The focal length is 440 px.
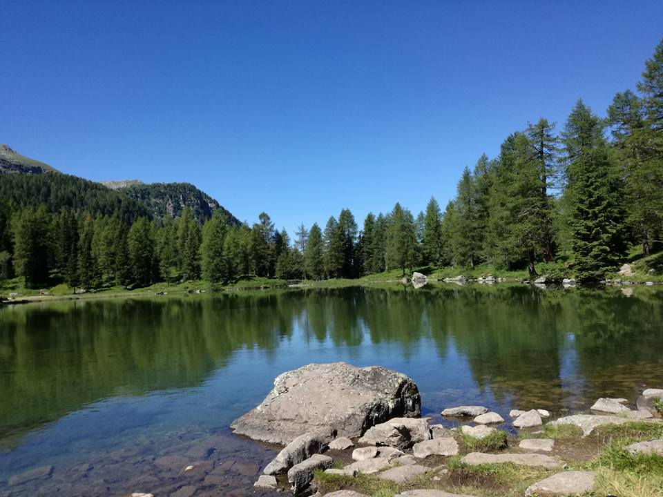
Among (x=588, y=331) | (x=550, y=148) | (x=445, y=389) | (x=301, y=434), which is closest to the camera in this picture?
(x=301, y=434)

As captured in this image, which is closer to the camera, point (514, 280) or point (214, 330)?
point (214, 330)

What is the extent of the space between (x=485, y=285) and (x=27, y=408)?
64786 millimetres

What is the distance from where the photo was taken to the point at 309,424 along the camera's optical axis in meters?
13.2

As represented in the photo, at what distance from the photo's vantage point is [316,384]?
576 inches

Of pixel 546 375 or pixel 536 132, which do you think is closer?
pixel 546 375

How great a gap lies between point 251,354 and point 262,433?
12.9 meters

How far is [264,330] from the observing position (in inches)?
1389

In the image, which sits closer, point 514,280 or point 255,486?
point 255,486

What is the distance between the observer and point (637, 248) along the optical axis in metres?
63.3

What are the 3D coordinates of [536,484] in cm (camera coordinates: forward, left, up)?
(680, -314, -363)

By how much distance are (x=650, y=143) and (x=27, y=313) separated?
8149cm

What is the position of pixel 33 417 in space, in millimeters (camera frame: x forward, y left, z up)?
(16031, 10789, -6138)

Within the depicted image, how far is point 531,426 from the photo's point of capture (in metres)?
12.0

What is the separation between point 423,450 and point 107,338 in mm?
30905

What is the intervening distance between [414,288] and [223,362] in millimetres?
57303

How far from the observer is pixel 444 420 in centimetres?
1347

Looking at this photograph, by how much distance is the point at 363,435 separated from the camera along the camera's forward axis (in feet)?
41.2

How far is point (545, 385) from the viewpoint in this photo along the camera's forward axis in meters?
16.1

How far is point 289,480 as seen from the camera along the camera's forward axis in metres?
9.48

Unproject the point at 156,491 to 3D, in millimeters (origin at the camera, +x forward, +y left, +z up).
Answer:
(9875, 3904, -5429)

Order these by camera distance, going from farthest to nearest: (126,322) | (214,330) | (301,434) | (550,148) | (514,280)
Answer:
(514,280) → (550,148) → (126,322) → (214,330) → (301,434)

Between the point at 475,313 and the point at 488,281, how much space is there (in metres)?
44.4
